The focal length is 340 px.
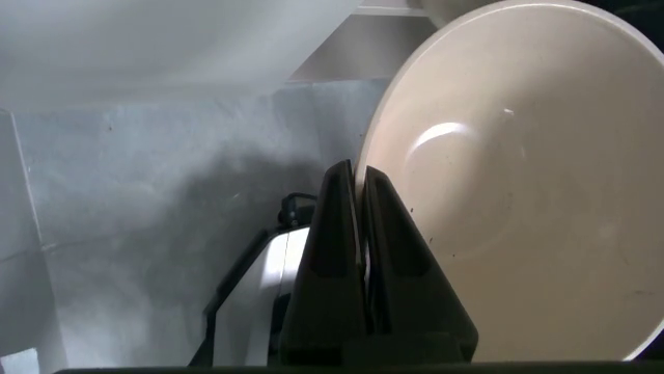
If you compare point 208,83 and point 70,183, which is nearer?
point 208,83

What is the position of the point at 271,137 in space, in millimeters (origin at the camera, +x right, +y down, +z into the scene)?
(-130, -118, 753)

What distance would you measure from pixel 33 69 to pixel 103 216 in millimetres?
401

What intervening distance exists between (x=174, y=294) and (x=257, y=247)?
29.7 cm

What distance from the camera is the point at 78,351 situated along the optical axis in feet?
2.089

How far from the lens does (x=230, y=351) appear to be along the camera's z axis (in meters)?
0.519

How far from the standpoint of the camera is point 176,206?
686 mm

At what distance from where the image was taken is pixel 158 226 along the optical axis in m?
0.674

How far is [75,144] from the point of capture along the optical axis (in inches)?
24.00

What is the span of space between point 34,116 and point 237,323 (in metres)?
0.503

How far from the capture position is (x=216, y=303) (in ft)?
1.732

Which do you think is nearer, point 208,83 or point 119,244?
point 208,83

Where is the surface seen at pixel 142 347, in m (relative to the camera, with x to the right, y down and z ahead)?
(-0.384, 0.322, 0.687)

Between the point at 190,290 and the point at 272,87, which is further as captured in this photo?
the point at 190,290

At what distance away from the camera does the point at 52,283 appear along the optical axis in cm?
61.1

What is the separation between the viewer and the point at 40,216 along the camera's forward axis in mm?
595

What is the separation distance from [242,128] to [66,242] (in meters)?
0.390

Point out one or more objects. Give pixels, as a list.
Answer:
- large bowl (519, 187)
